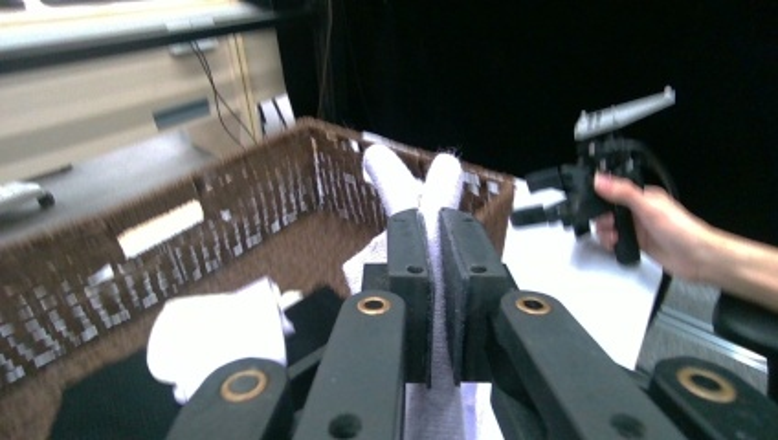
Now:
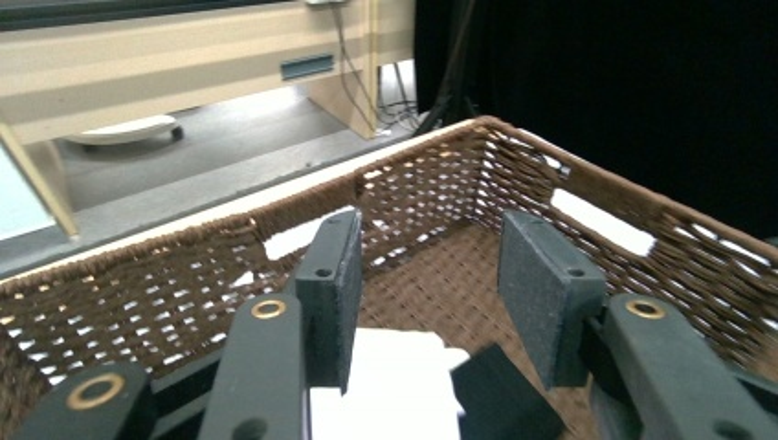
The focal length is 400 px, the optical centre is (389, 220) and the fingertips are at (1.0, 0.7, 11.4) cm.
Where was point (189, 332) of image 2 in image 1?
[57, 331]
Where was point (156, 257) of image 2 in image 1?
[12, 262]
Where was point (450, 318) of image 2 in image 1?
[296, 279]
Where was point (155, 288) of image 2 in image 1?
[15, 291]
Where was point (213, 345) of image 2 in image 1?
[88, 342]
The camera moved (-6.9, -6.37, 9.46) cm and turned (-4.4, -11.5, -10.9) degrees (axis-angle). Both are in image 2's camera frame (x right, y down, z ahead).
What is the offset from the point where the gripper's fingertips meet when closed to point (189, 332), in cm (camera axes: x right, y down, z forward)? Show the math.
Same point in image 1: (57, 331)
Lens distortion: small
Corrected for the turn = (57, 331) rotated by (4.4, 11.5, 10.9) degrees = (168, 238)
Shift in y = 238 - 332 = -94 px
Pixels from centre = 238 - 220 = 18 px
Depth = (focal length · move down - pixels from centre · move ahead) / shift = (400 · (-6.37) - 18 · 9.46) / (-94) = (-2548 - 170.28) / (-94) = -2718.28 / (-94) = 28.9 cm
Right of the camera ≈ -14.6 cm
Down from the camera ≈ 8.2 cm
From the fingertips = (right, down, depth) - fingertips = (-14.6, 8.2, 28.9) - (1.0, 0.7, 11.4) = (-15.6, 7.5, 17.5) cm
Between the fingers? no
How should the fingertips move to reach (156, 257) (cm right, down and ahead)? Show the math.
Same point in image 1: (12, 262)
Lens distortion: small
Corrected for the turn = (12, 262) rotated by (4.4, 11.5, 10.9) degrees = (142, 173)
Shift in y = 173 - 257 = -84 px
Pixels from centre = 173 - 220 = -47 px
Depth = (focal length · move down - pixels from centre · move ahead) / shift = (400 · (-6.37) - (-47) · 9.46) / (-84) = (-2548 - (-444.62)) / (-84) = -2103.38 / (-84) = 25.0 cm
Right of the camera ≈ -14.7 cm
Down from the camera ≈ 2.4 cm
From the fingertips = (right, down, depth) - fingertips = (-14.7, 2.4, 25.0) - (1.0, 0.7, 11.4) = (-15.7, 1.7, 13.6) cm
Between the fingers? no
